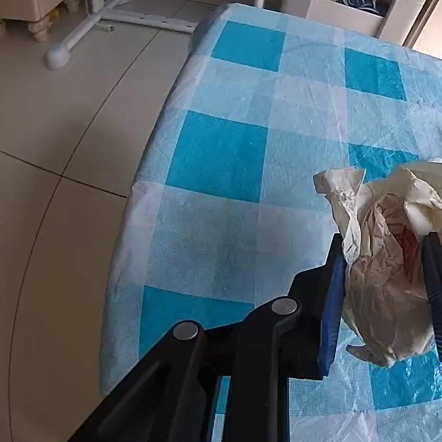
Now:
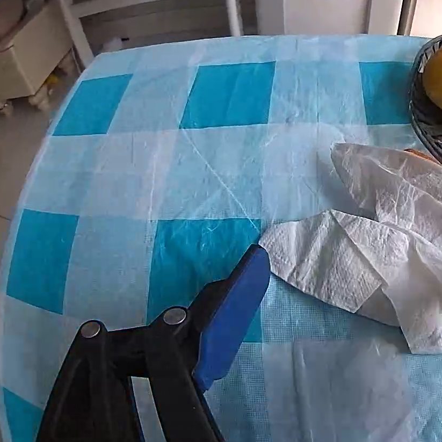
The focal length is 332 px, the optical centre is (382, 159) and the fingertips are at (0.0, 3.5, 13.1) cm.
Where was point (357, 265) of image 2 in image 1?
out of view
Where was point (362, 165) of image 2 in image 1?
out of view
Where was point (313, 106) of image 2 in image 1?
[429, 99]
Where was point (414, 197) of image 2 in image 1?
out of view
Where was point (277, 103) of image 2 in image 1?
[408, 90]
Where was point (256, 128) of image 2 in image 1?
[401, 102]
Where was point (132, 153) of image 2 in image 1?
[311, 93]
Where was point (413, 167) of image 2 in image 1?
out of view
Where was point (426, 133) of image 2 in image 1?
out of view
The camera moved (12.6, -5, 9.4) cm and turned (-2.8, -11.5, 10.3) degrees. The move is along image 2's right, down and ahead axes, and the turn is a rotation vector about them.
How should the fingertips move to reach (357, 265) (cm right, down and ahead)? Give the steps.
Match in image 1: out of view, so can't triangulate
Estimated depth ≈ 12.5 cm
Right of the camera = (x − centre x) × depth ÷ focal length = (357 − 382) × 12.5 ÷ 332 = -0.9 cm
Down from the camera = (y − centre y) × depth ÷ focal length = (265 − 159) × 12.5 ÷ 332 = 4.0 cm
From the fingertips = (right, down, depth) − fingertips = (-0.9, 4.0, 12.5) − (0.0, 3.5, 13.1) = (-0.9, 0.5, -0.6) cm
Between the fingers? yes
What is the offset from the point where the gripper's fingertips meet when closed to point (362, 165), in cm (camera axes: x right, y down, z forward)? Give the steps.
Match in image 1: out of view, so can't triangulate
Estimated depth ≈ 14.9 cm
Right of the camera = (x − centre x) × depth ÷ focal length = (362 − 382) × 14.9 ÷ 332 = -0.9 cm
Down from the camera = (y − centre y) × depth ÷ focal length = (165 − 159) × 14.9 ÷ 332 = 0.3 cm
From the fingertips = (right, down, depth) − fingertips = (-0.9, 0.3, 14.9) − (0.0, 3.5, 13.1) = (-0.9, -3.2, 1.8) cm
Between the fingers? no
